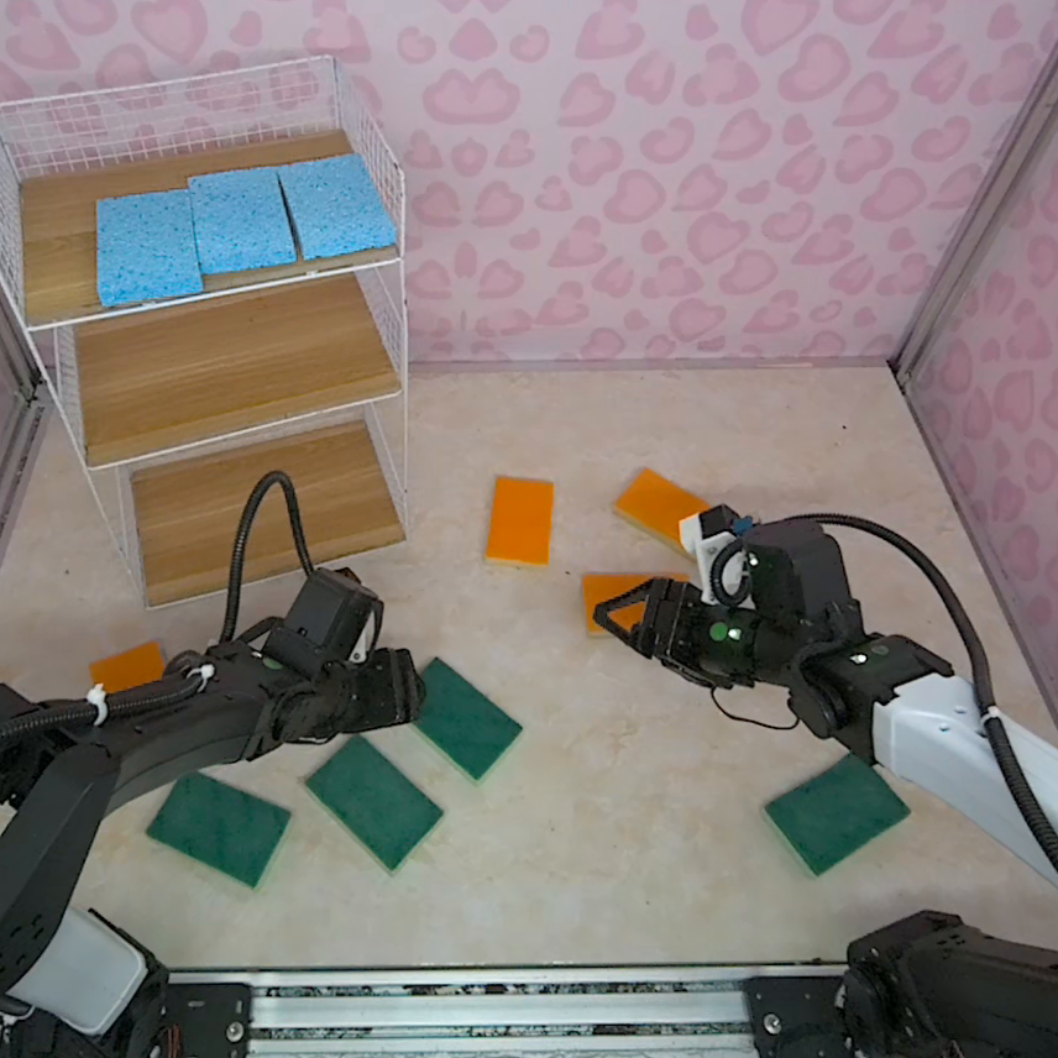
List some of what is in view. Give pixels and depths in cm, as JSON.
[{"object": "aluminium base rail", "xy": [630, 1053], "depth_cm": 74.1}, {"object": "orange sponge near shelf", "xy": [520, 512], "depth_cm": 107.3}, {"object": "white wire three-tier shelf", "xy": [213, 263], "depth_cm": 71.8}, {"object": "orange sponge", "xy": [651, 499], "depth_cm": 108.6}, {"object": "orange sponge", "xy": [627, 616], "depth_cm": 81.5}]
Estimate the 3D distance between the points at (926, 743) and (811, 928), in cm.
35.3
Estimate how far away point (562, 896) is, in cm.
82.0
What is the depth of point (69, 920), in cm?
54.5
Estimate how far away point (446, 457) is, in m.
1.144
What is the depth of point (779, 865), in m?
0.835
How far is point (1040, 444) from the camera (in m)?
1.022
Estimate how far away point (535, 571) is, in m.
1.031
